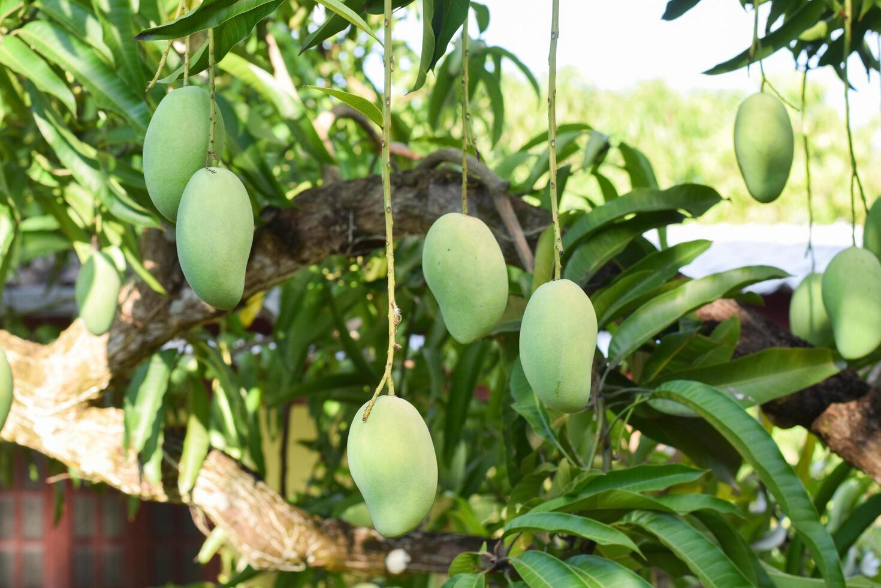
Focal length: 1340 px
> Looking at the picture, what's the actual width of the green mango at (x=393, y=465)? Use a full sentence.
The span of the green mango at (x=393, y=465) from edge to edge is 6.2 centimeters.
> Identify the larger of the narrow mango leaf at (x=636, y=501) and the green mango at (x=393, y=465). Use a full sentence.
Out of the narrow mango leaf at (x=636, y=501) and the green mango at (x=393, y=465), the one that is bigger in person is the narrow mango leaf.
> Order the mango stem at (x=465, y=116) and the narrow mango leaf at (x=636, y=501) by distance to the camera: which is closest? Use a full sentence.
Between the mango stem at (x=465, y=116) and the narrow mango leaf at (x=636, y=501), the one that comes first in depth is the mango stem.
